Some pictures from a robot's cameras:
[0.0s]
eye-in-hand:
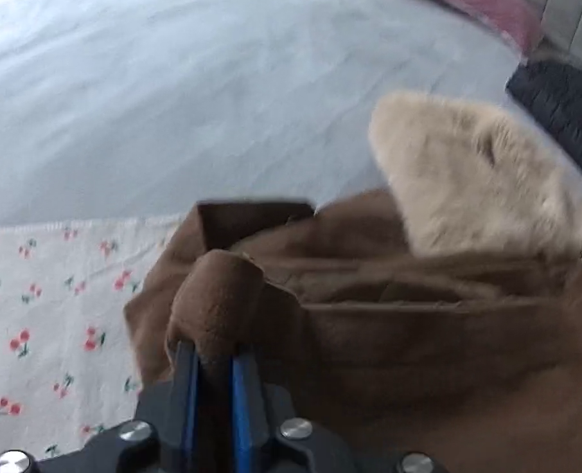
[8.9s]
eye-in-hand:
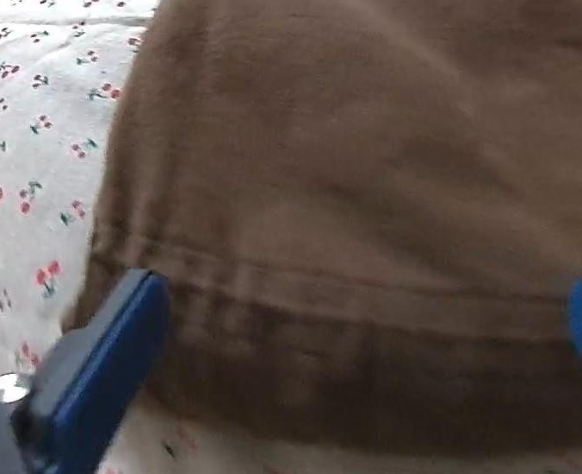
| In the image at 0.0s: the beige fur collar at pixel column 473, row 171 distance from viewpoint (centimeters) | 28.5 |
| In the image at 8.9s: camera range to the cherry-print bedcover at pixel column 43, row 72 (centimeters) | 29.5 |
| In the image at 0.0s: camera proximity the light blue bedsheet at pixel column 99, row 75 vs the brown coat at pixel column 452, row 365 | brown coat |
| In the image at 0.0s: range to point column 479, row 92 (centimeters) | 57.1 |
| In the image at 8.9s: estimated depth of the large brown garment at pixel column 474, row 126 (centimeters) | 18.4 |
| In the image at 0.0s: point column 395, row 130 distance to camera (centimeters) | 31.6 |
